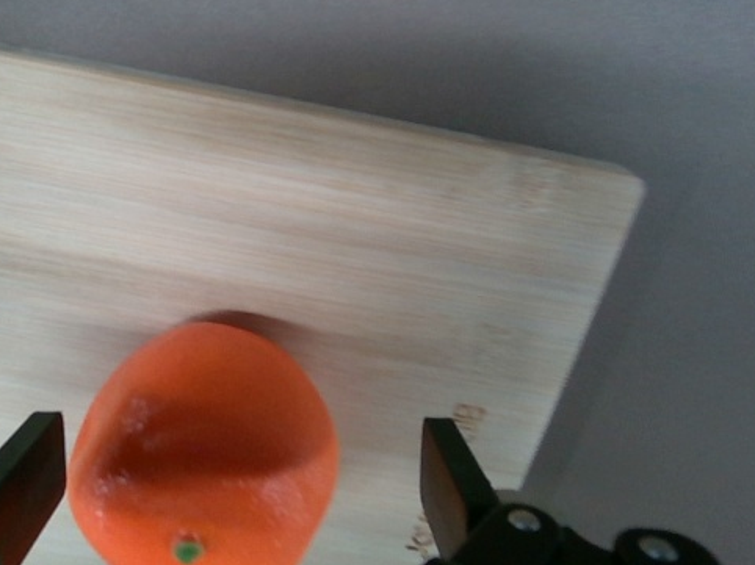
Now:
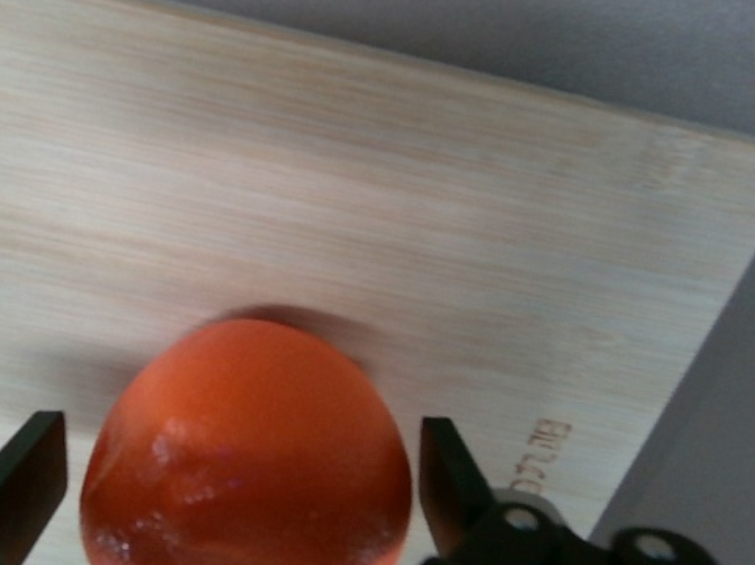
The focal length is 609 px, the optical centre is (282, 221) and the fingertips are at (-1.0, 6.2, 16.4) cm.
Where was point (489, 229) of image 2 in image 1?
[398, 244]
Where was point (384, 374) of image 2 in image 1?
[320, 368]
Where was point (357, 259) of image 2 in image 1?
[293, 271]
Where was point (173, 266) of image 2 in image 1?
[143, 281]
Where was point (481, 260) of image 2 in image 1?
[394, 270]
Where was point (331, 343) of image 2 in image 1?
[274, 342]
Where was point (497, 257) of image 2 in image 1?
[406, 267]
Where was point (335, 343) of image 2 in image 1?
[278, 342]
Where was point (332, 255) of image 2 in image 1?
[272, 269]
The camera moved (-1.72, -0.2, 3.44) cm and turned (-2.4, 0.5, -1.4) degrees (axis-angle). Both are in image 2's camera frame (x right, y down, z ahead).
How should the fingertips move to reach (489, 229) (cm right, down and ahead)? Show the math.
Match in image 1: (398, 244)
Lens distortion: small
With the camera's turn undone = (398, 244) rotated by (2.4, -0.5, 1.4) degrees = (392, 221)
Parallax in x = 392 − 489 = -97 px
Pixels from centre = 392 − 282 = 110 px
Depth = (focal length × move right − pixels from centre × move ahead) ÷ parallax = (609 × (-1.72) − 110 × 3.44) ÷ (-97) = (-1047.48 − 378.4) ÷ (-97) = -1425.88 ÷ (-97) = 14.7 cm
Right of the camera = (x − centre x) × depth ÷ focal length = (489 − 282) × 14.7 ÷ 609 = 5.0 cm
Down from the camera = (y − centre y) × depth ÷ focal length = (229 − 221) × 14.7 ÷ 609 = 0.2 cm
Offset = (right, down, depth) − fingertips = (5.0, 0.2, 14.7) − (-1.0, 6.2, 16.4) = (6.0, -6.0, -1.7) cm
Between the fingers? no
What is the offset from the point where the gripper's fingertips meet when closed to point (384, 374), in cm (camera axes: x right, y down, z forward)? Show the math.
Match in image 1: (320, 368)
Lens distortion: small
With the camera's turn undone = (320, 368) rotated by (2.4, -0.5, 1.4) degrees = (311, 342)
Parallax in x = 311 − 384 = -73 px
Pixels from centre = 311 − 282 = 29 px
Depth = (focal length × move right − pixels from centre × move ahead) ÷ parallax = (609 × (-1.72) − 29 × 3.44) ÷ (-73) = (-1047.48 − 99.76) ÷ (-73) = -1147.24 ÷ (-73) = 15.7 cm
Right of the camera = (x − centre x) × depth ÷ focal length = (384 − 282) × 15.7 ÷ 609 = 2.6 cm
Down from the camera = (y − centre y) × depth ÷ focal length = (374 − 221) × 15.7 ÷ 609 = 3.9 cm
Offset = (right, down, depth) − fingertips = (2.6, 3.9, 15.7) − (-1.0, 6.2, 16.4) = (3.6, -2.3, -0.7) cm
Between the fingers? no
